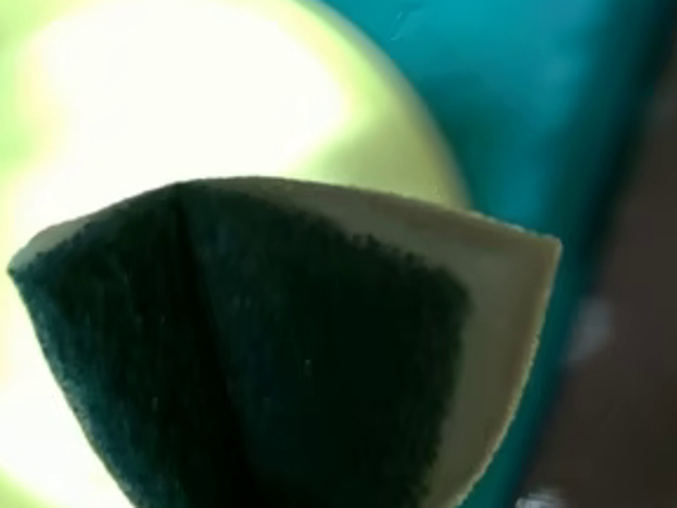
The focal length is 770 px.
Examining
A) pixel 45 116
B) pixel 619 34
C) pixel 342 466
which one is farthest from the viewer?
pixel 45 116

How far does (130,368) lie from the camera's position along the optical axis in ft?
0.244

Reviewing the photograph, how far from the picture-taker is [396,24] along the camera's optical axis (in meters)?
0.197

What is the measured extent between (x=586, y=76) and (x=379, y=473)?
14.4 cm

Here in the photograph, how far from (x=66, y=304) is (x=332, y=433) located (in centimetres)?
2.9

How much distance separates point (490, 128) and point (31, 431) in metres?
0.163

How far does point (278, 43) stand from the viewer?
20.0cm

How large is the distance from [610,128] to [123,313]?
0.149 metres

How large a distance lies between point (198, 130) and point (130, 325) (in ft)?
0.461

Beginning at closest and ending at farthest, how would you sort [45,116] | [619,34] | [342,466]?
[342,466] < [619,34] < [45,116]

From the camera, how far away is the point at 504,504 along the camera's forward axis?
0.206 m

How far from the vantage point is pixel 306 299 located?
0.074m

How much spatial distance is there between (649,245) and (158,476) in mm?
154

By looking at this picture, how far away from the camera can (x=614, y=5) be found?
186mm

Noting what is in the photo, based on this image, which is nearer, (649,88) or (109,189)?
(649,88)

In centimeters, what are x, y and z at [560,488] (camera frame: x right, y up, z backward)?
(5.9, -6.3, -20.7)

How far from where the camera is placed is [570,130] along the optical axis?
0.193m

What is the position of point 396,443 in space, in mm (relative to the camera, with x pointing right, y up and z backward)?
(5, -18, -73)

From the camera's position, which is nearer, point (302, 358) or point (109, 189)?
point (302, 358)

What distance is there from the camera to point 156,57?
0.206 metres

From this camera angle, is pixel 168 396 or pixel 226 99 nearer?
pixel 168 396

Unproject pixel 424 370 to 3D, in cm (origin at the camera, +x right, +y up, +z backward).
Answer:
(0.8, -1.1, -7.3)

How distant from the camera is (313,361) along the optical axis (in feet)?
0.242
